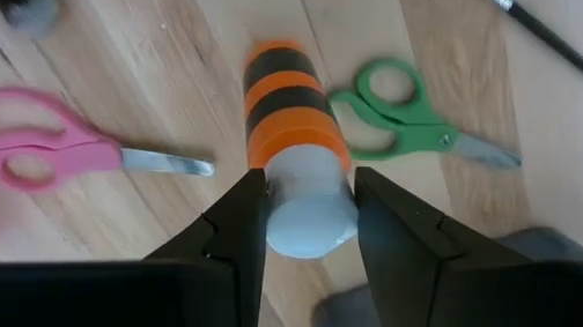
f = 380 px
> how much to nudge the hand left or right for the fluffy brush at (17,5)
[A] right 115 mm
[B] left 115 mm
B
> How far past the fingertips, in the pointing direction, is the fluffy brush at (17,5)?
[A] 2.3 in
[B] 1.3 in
A
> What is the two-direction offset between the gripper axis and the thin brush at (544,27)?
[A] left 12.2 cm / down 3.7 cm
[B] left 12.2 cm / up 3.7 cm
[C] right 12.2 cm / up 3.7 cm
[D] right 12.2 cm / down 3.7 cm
C
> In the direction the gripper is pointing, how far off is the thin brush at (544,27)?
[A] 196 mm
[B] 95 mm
B
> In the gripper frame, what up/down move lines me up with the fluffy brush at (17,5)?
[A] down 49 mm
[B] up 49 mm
B
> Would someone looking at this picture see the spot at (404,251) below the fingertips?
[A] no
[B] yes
B
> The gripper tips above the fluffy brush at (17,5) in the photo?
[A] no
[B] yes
A
